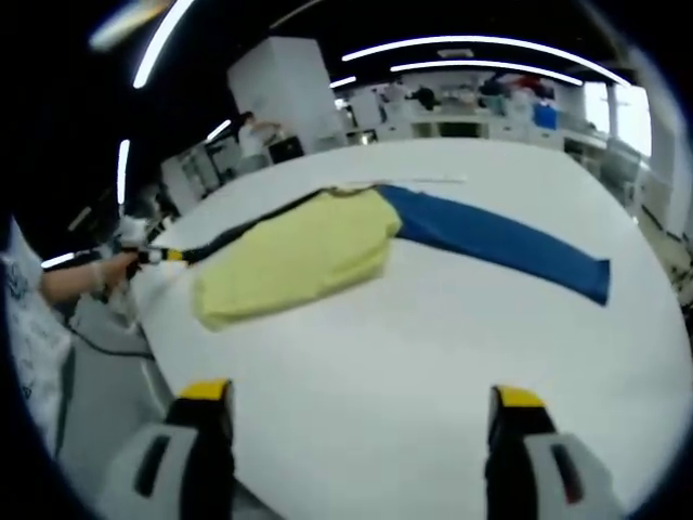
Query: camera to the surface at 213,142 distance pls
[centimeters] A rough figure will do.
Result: The depth is 427 centimeters.
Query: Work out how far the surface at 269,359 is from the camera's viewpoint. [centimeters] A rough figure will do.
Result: Estimated at 21 centimeters.
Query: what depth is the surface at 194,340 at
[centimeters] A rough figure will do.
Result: It's roughly 26 centimeters from the lens.
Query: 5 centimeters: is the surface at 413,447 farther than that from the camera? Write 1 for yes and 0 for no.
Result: 1
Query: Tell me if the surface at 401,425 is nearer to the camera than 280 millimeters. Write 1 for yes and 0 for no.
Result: 1
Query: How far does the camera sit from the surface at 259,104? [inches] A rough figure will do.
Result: I'd estimate 86 inches.
